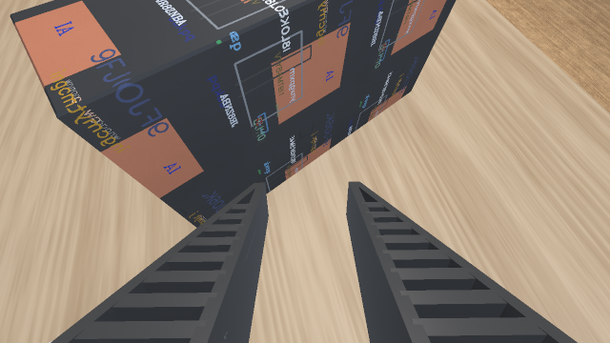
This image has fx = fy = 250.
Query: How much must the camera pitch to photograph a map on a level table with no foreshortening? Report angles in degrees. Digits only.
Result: 29
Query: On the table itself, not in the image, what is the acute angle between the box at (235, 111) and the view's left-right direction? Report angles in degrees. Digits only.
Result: 39
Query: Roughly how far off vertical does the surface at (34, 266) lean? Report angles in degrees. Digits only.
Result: 90
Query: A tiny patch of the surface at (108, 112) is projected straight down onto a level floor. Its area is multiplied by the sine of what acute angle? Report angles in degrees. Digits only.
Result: 0
